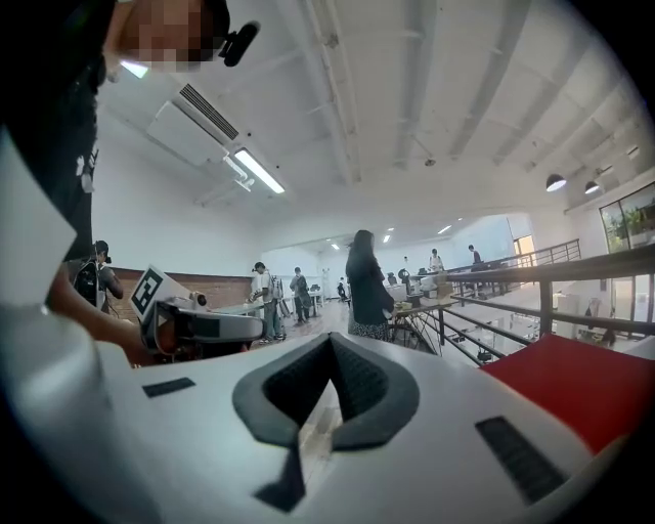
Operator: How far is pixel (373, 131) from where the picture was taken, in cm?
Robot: 231.7 cm
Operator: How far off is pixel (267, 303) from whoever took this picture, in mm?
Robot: 2960 mm
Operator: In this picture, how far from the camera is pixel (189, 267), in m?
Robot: 2.317 m
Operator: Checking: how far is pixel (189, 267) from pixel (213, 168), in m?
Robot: 1.902 m
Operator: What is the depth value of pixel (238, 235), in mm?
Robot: 3641 mm
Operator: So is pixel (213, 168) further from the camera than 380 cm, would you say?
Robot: no
